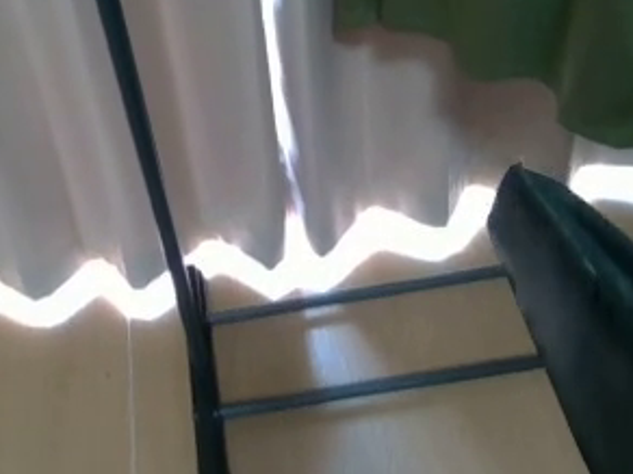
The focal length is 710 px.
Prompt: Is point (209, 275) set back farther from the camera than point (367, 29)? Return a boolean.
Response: true

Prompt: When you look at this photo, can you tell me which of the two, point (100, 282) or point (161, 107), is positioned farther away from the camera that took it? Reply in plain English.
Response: It would be point (100, 282).

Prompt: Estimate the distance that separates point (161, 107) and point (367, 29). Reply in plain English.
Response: About 28.1 cm, straight-line.

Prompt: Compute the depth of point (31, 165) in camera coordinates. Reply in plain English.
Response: Looks like 94.6 cm.

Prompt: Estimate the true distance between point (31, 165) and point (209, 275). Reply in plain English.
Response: My estimate is 33.4 cm.

